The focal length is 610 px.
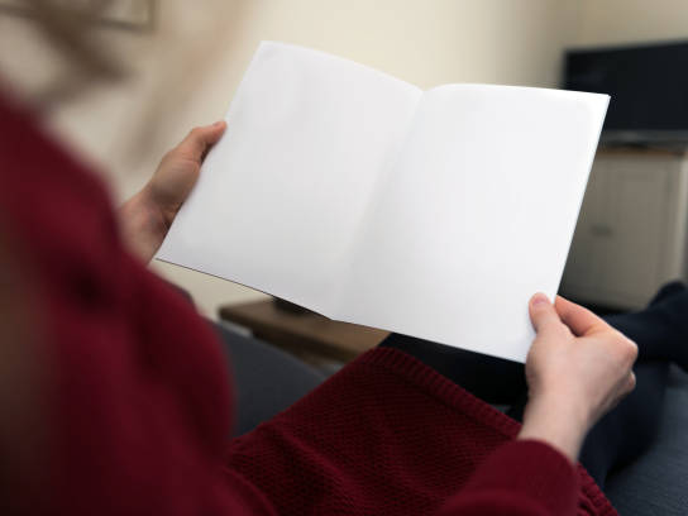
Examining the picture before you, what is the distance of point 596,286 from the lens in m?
3.06

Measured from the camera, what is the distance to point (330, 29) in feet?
6.88

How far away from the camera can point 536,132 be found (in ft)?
1.96

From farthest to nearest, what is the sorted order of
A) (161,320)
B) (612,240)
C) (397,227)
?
(612,240), (397,227), (161,320)

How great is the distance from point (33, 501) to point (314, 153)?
1.68 feet

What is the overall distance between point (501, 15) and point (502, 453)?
2934 mm

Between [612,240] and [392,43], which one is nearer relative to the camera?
[392,43]

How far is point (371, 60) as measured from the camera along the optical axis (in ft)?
7.52

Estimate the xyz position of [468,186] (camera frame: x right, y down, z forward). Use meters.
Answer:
(0.12, -0.07, 0.61)

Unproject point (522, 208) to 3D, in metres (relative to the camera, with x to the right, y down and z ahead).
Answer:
(0.17, -0.05, 0.58)

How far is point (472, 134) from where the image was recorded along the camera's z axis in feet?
2.05

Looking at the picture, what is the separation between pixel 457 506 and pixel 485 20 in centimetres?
285

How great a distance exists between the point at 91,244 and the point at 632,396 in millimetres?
762

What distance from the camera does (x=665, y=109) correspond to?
9.41ft

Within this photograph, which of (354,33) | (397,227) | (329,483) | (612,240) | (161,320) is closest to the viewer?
(161,320)

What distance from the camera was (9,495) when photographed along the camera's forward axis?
20cm

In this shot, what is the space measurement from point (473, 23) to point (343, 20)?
0.90 m

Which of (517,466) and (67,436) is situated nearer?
(67,436)

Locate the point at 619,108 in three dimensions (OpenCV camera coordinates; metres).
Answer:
(1.36, -0.74, 3.00)

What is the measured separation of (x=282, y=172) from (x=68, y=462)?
1.60 ft

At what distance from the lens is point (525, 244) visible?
56cm

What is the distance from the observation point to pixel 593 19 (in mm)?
3379

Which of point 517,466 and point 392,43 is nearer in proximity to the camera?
point 517,466
